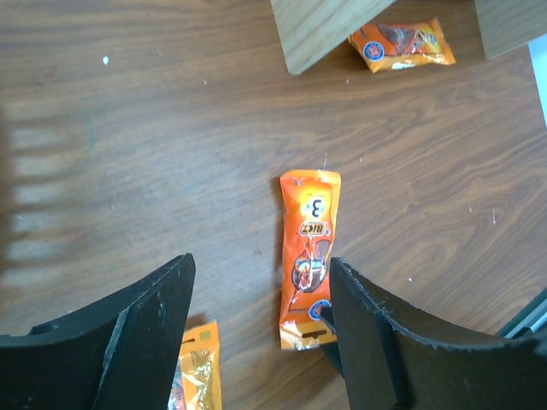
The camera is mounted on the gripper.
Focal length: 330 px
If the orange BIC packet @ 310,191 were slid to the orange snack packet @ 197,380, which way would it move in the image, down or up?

down

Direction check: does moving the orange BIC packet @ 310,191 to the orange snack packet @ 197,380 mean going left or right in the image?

left

